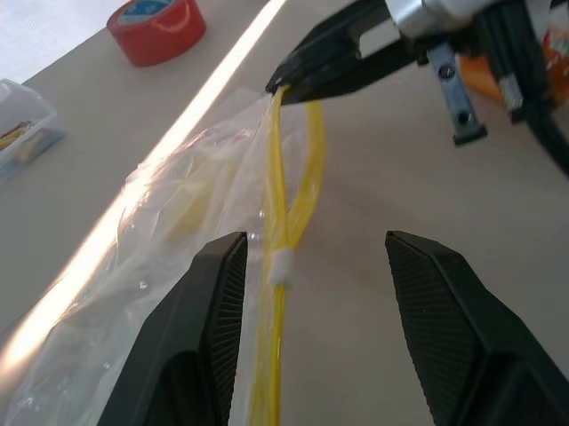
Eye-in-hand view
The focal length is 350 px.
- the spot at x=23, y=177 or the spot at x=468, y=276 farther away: The spot at x=23, y=177
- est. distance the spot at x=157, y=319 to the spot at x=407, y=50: 156 millimeters
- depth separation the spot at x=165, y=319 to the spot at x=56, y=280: 197 millimeters
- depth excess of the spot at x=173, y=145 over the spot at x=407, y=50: 163 millimeters
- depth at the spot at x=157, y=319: 65 millimeters
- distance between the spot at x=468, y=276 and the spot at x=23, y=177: 437 millimeters
